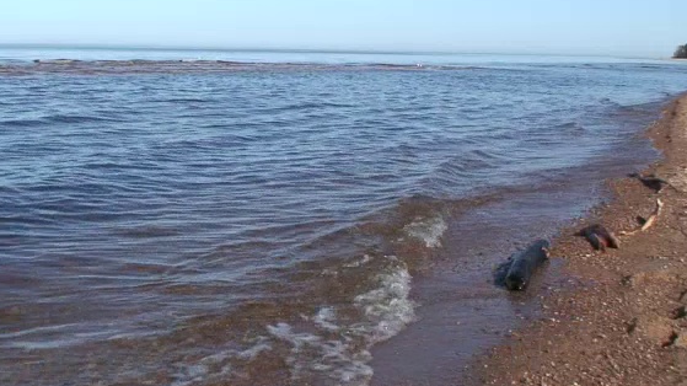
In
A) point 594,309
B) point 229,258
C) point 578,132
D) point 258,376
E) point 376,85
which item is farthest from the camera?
point 376,85

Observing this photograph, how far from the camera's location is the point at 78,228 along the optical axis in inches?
325

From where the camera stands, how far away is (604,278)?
6864 mm

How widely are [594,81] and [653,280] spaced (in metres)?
44.5

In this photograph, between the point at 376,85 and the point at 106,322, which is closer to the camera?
the point at 106,322

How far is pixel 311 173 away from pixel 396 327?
257 inches

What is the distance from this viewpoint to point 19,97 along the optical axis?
867 inches

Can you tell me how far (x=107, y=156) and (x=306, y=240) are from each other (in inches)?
248

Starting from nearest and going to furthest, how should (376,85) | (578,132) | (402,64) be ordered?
(578,132) → (376,85) → (402,64)

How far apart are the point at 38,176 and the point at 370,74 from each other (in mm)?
40778

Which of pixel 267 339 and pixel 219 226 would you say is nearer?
pixel 267 339

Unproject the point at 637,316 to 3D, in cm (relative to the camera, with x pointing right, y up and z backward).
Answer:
(244, -103, -581)

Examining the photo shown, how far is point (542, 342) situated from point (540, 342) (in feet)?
0.06

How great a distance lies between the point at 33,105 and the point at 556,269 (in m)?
17.6

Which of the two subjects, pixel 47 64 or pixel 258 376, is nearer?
pixel 258 376

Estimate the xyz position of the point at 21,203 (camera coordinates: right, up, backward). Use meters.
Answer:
(-4.29, -0.14, -9.17)

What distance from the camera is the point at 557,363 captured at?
4980mm

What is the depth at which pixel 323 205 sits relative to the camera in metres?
9.70

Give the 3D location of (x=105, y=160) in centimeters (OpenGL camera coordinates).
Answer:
(-429, 59, -1238)

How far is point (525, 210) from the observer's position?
9.85 metres

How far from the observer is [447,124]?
798 inches

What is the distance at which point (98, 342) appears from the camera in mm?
5235

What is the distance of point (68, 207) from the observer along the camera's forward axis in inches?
360
